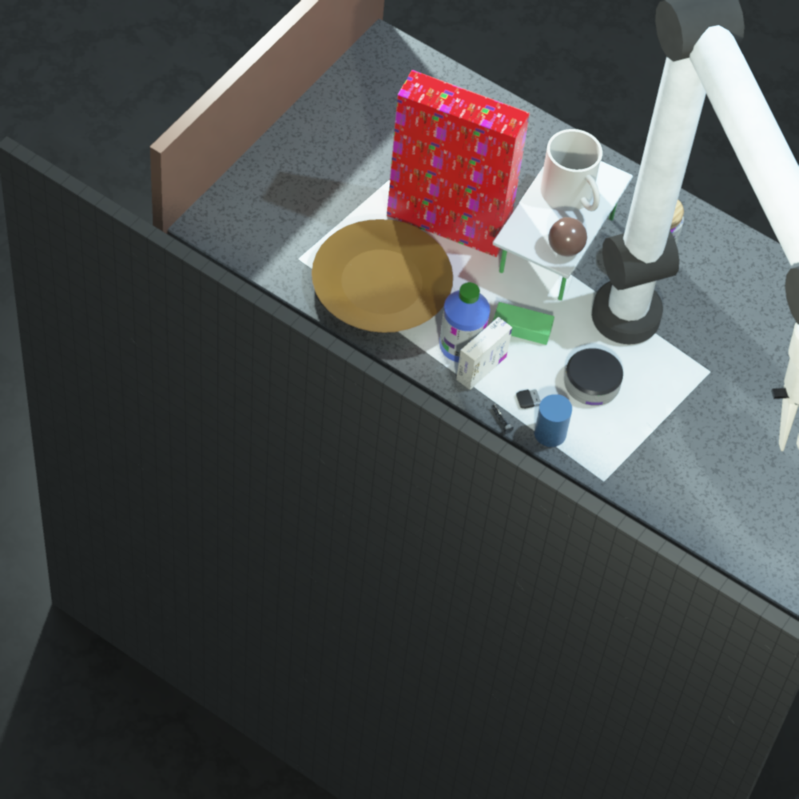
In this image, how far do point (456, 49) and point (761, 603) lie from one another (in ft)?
7.649

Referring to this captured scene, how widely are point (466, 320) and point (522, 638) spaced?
0.525 metres

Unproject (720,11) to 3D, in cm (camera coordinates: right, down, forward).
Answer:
(40.7, -49.2, 292.9)

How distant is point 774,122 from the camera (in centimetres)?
289.0

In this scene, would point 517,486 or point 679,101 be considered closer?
point 517,486

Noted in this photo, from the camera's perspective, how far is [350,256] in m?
3.519

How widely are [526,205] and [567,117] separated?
1247 mm

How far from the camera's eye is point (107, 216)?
294.4 centimetres

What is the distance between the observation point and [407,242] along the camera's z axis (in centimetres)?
353.4

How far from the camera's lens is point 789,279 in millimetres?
2831

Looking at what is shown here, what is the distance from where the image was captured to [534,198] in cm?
349.8

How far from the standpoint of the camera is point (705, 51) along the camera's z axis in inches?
115.00

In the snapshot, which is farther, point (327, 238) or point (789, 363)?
point (327, 238)

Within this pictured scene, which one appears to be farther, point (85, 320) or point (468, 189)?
point (468, 189)

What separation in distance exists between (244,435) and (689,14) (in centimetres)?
81.5

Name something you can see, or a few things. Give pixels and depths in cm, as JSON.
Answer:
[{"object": "can", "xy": [594, 376], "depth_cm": 338.6}, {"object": "ball", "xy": [567, 236], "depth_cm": 339.4}]

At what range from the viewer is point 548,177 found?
3.454 m

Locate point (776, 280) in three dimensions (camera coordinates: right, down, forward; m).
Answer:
(0.580, -0.184, 3.555)
